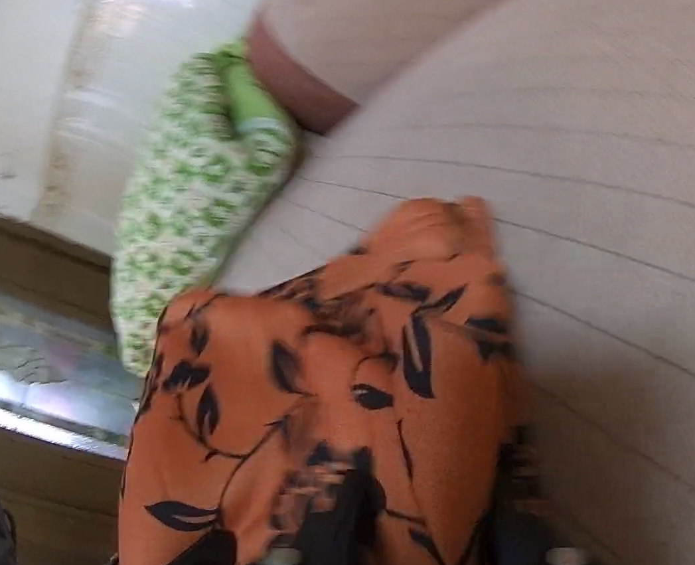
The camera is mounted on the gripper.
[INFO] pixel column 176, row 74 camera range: 24.5 in
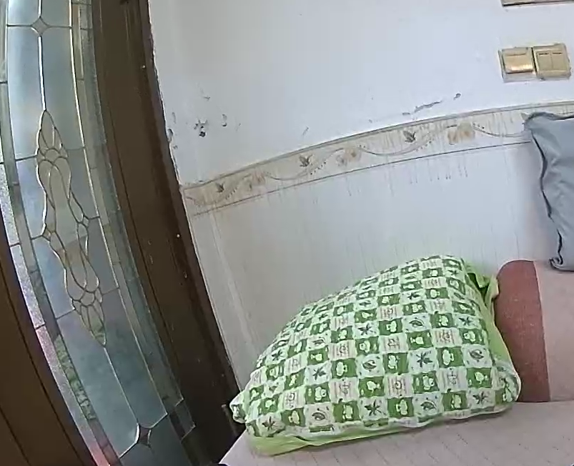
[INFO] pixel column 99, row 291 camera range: 40.2 in
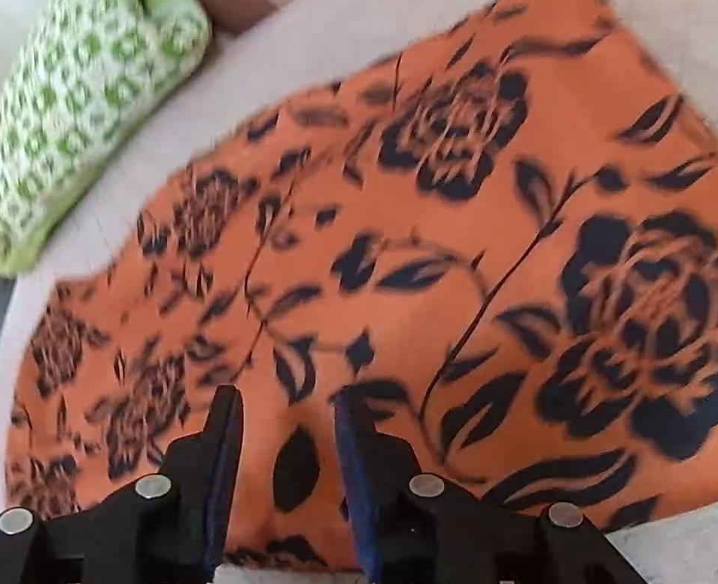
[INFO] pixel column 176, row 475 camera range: 3.3 in
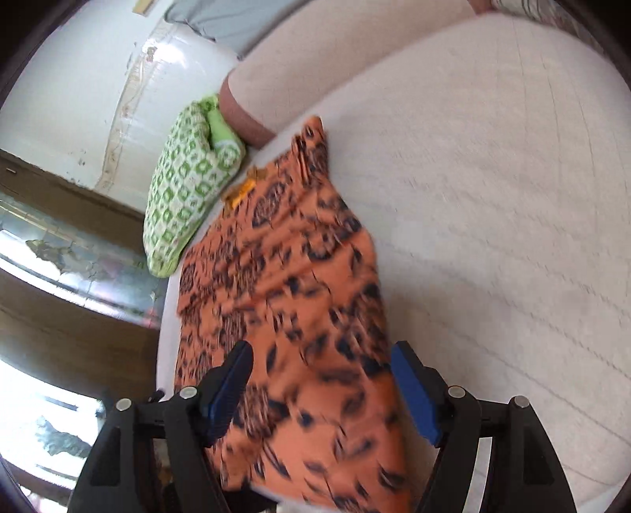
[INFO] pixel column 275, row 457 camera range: 7.5 in
